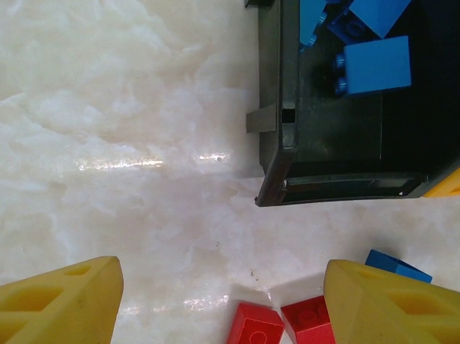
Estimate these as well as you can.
* **the blue plastic brick seen at x=382, y=1 offset from fingertips along pointing direction:** 153 millimetres
* **required lateral move for the black plastic bin seen at x=387, y=145:** right
* **distance from camera to the blue lego seen at x=376, y=260:** 236 millimetres
* **the blue plastic brick seen at x=382, y=1 vertical misalignment, end effector frame:** 84 millimetres up
* **lateral gap from the gripper to the blue plastic brick seen at x=382, y=1:** 104 millimetres to the right
* **forward end effector travel left to the black plastic bin seen at x=387, y=145:** 145 millimetres
